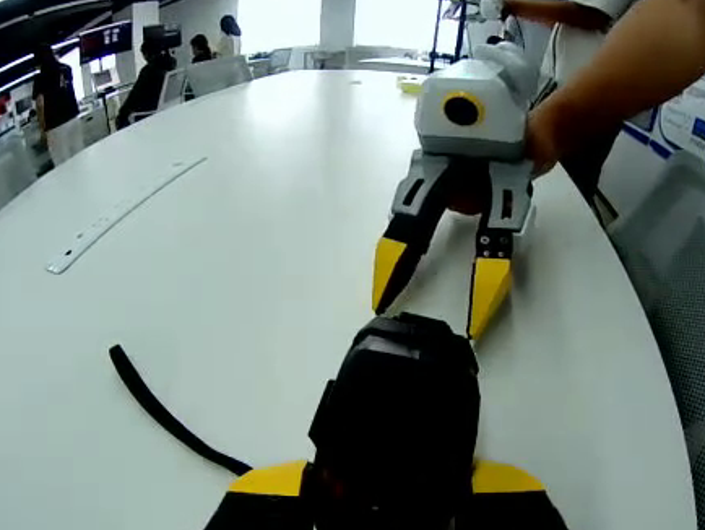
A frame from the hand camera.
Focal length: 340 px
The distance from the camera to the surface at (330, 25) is 471cm.
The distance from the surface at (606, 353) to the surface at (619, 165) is 246cm.
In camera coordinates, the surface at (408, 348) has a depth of 9cm.
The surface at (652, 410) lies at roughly 15cm from the camera.
